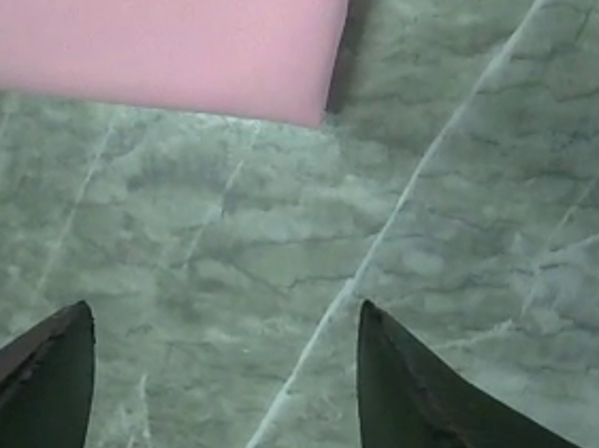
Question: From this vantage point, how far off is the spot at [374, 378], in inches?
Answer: 4.9 in.

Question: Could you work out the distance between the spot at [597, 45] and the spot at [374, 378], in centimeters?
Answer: 9.8 cm.

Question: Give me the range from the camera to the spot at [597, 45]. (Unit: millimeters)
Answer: 181 mm.

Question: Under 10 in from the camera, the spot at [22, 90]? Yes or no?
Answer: Yes.

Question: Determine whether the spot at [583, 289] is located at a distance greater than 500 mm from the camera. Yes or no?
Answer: No.

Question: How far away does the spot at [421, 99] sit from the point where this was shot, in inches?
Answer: 7.7 in.

